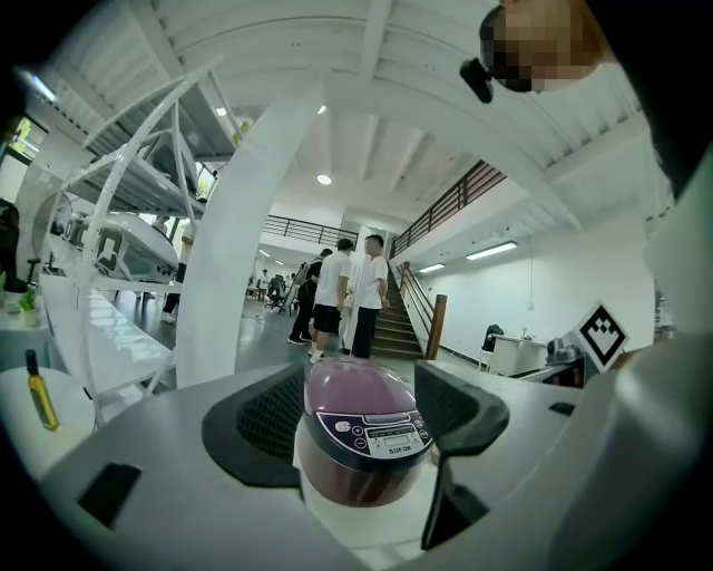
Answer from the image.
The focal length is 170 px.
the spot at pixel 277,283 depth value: 5073 millimeters
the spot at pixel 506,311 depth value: 2536 millimeters
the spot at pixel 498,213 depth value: 1820 millimeters
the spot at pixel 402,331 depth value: 3338 millimeters
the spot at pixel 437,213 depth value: 3881 millimeters
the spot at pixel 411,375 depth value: 2152 millimeters
